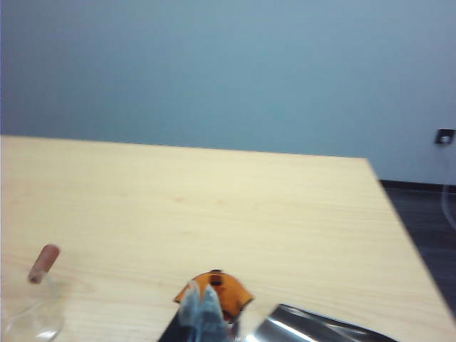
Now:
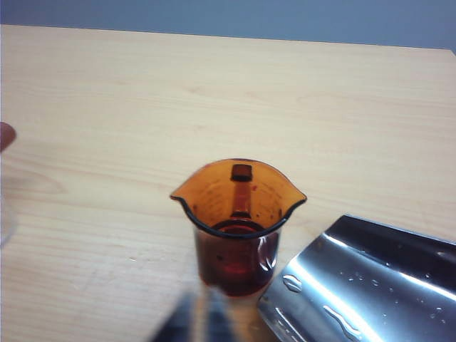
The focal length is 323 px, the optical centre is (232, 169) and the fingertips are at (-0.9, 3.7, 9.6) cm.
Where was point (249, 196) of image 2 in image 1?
[221, 296]
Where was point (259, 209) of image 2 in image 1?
[227, 304]
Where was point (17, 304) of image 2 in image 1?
out of view
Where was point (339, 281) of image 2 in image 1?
out of view
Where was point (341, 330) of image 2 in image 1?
out of view
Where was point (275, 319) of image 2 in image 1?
out of view
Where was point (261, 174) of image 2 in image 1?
[227, 281]
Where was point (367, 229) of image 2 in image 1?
[295, 313]
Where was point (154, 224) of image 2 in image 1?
[158, 314]
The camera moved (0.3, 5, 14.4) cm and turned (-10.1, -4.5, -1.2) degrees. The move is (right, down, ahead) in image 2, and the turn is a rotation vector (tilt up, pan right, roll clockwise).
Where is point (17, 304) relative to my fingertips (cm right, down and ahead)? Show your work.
Match in image 1: out of view, so can't triangulate
Estimated depth: about 18.7 cm
Right of the camera = (x - centre x) * depth / focal length = (17 - 232) * 18.7 / 323 = -12.4 cm
Down from the camera = (y - centre y) * depth / focal length = (304 - 169) * 18.7 / 323 = 7.8 cm
From the fingertips = (right, down, depth) - fingertips = (-12.4, 7.8, 18.7) - (-0.9, 3.7, 9.6) = (-11.5, 4.1, 9.1) cm
If I closed now, would that point be between the fingertips? no
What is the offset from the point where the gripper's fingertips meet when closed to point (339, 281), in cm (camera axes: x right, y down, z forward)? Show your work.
Match in image 1: out of view, so can't triangulate
Estimated depth: about 18.7 cm
Right of the camera = (x - centre x) * depth / focal length = (339 - 232) * 18.7 / 323 = 6.2 cm
Down from the camera = (y - centre y) * depth / focal length = (281 - 169) * 18.7 / 323 = 6.5 cm
From the fingertips = (right, down, depth) - fingertips = (6.2, 6.5, 18.7) - (-0.9, 3.7, 9.6) = (7.1, 2.8, 9.1) cm
If I closed now, would that point be between the fingertips? no
